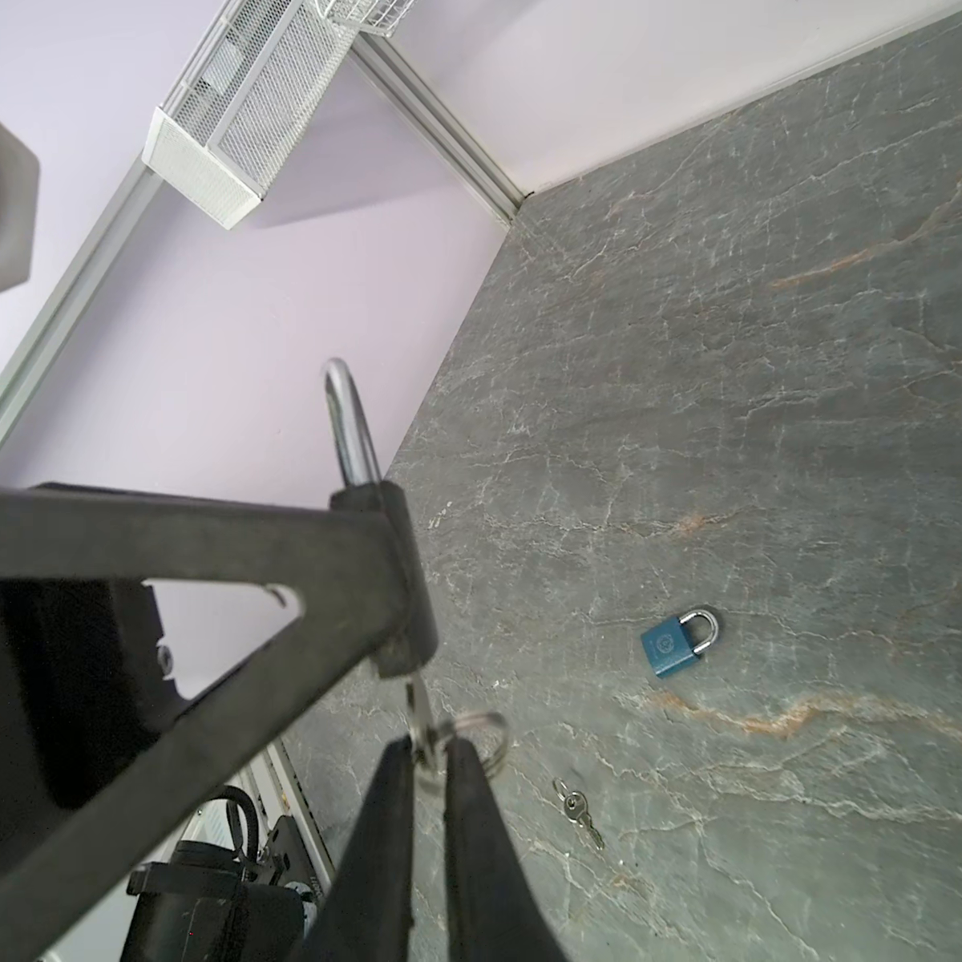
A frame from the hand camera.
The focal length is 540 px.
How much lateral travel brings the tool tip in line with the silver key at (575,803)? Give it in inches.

3.5 inches right, roughly.

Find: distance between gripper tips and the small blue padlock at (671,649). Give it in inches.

9.9 inches from the fingertips.

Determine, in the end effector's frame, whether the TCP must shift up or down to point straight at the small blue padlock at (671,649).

Move the gripper down.

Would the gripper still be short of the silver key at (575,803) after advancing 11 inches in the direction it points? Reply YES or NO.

NO.

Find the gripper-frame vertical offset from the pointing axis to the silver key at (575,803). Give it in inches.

Nudge it 8.6 inches down.

